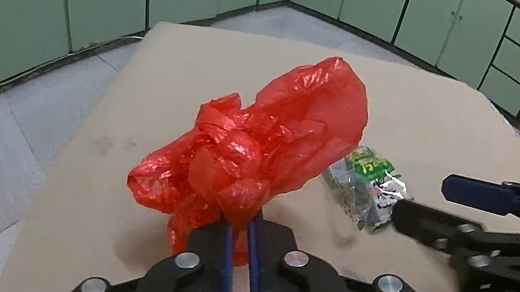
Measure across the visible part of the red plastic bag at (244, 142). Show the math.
Real size ≈ 5.4 cm
Opposite edges: (208, 102), (290, 191)
Apparent size = √((290 − 208)² + (191 − 102)²) = 121 px
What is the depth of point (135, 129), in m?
0.221
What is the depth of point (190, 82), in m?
0.285
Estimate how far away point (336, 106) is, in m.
0.131
